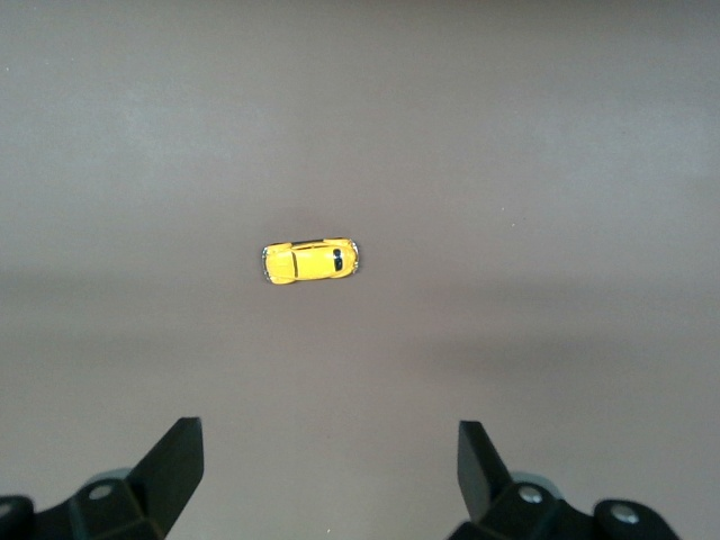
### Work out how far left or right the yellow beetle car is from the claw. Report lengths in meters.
0.045 left

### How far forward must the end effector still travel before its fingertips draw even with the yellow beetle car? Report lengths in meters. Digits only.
0.336

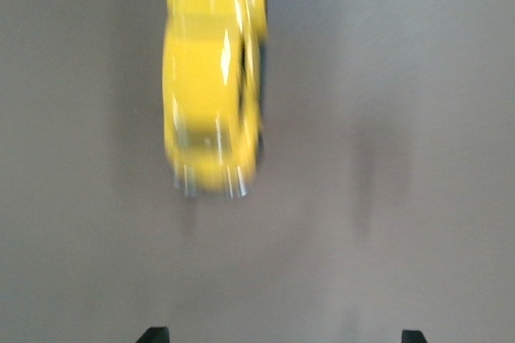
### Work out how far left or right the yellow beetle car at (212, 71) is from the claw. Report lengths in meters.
0.030 left

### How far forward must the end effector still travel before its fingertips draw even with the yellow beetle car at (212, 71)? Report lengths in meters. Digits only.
0.005

